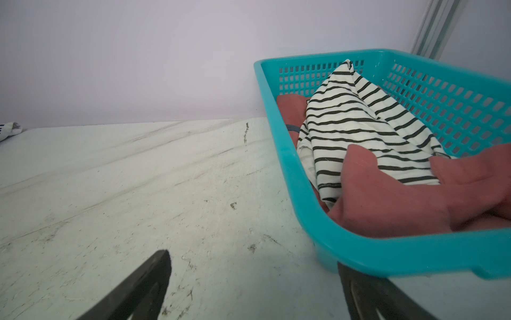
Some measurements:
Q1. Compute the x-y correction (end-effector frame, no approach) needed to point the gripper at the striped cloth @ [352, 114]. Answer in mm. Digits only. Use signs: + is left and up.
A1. (-151, 20)

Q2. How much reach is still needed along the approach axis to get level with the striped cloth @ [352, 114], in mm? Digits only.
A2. 211

